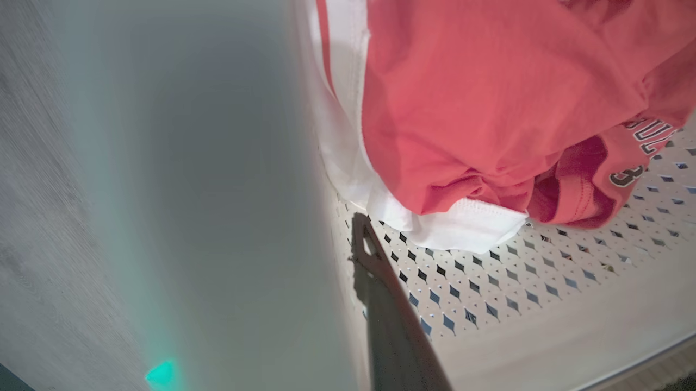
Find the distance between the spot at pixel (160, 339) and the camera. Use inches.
I'd say 19.6 inches.
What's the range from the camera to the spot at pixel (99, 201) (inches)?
That's 15.5 inches.
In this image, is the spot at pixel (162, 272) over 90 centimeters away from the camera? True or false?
false
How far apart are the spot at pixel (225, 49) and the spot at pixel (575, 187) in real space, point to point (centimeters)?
My estimate is 39.2 centimeters.
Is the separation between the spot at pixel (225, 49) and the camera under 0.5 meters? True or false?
true
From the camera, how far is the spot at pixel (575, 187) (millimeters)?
Roughly 173 millimeters.
